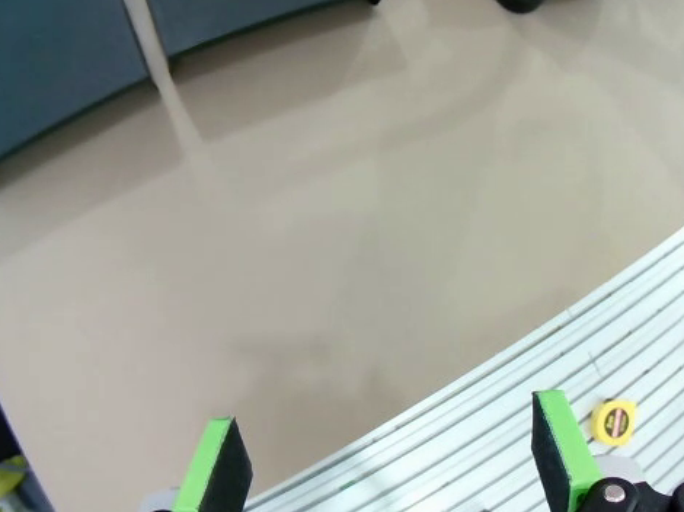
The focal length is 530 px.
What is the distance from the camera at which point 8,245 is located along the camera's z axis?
1.471ft

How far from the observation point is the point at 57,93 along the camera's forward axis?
1.333ft

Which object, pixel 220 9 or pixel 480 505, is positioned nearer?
pixel 220 9

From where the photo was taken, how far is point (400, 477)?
580mm

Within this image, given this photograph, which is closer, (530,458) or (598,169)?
(598,169)

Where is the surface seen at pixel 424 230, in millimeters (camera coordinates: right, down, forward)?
(76, -24, 484)

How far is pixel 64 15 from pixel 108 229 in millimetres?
204

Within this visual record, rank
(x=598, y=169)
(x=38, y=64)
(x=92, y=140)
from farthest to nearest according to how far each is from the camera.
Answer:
(x=598, y=169) > (x=92, y=140) > (x=38, y=64)

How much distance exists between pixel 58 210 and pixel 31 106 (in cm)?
10.4

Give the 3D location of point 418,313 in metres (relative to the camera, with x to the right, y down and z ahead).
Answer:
(0.068, 0.052, 0.471)

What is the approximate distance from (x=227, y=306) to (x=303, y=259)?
7.9 cm

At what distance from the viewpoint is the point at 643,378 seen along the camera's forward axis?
622mm

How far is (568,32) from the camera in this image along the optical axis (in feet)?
1.771

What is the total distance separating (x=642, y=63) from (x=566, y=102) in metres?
0.141

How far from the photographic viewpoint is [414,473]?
1.910 ft

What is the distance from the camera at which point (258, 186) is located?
18.83 inches

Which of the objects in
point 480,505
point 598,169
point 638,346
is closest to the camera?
point 598,169

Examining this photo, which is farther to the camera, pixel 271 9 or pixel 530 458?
pixel 530 458

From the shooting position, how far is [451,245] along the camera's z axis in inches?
19.08

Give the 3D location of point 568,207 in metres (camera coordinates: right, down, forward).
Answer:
(0.228, -0.050, 0.502)

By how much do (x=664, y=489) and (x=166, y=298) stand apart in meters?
0.691

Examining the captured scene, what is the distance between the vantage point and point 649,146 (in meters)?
0.524

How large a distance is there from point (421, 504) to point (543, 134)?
441 mm
